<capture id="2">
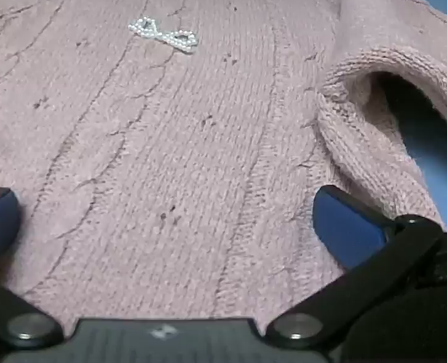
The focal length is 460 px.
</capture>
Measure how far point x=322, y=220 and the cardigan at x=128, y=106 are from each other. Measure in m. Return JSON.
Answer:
{"result_m": 0.095}
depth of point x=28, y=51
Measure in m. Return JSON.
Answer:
{"result_m": 0.207}
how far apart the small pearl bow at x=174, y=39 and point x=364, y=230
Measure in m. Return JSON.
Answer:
{"result_m": 0.150}
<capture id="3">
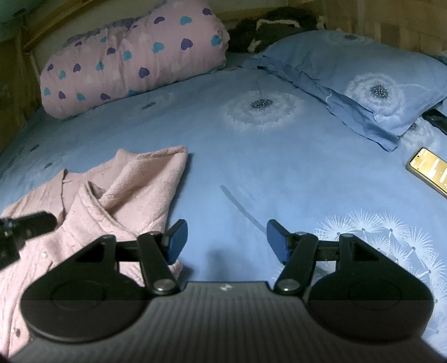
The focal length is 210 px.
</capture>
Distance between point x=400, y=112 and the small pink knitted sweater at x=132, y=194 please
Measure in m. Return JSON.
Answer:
{"result_m": 0.405}
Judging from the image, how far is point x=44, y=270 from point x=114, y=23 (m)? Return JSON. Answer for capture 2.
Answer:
{"result_m": 0.146}
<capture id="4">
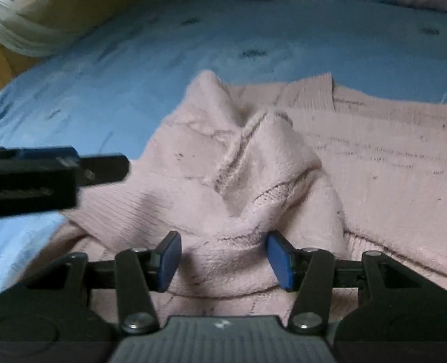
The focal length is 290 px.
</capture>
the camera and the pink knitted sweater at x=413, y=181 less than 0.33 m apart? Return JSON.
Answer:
{"result": true}
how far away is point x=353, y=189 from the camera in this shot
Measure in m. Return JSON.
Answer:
{"result_m": 0.193}
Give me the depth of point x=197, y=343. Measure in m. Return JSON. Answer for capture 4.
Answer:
{"result_m": 0.052}
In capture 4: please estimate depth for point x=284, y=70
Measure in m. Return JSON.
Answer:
{"result_m": 0.371}
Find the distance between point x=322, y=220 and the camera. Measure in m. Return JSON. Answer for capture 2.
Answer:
{"result_m": 0.132}
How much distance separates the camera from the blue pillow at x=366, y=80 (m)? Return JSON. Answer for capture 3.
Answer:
{"result_m": 0.279}
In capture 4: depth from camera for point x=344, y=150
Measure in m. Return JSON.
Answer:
{"result_m": 0.219}
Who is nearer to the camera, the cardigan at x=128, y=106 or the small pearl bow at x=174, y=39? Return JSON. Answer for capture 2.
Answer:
{"result": "cardigan"}
